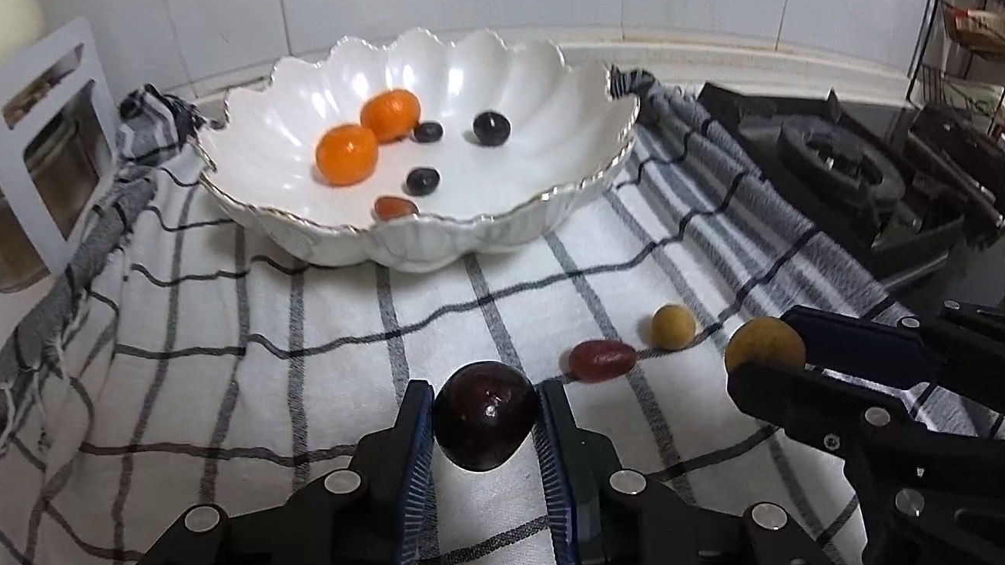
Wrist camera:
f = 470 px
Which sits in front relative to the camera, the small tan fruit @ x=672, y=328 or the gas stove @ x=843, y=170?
The small tan fruit
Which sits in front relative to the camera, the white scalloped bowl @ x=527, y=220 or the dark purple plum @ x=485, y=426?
The dark purple plum
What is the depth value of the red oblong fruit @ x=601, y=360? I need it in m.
0.21 m
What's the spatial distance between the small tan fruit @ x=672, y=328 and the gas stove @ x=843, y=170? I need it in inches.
9 in
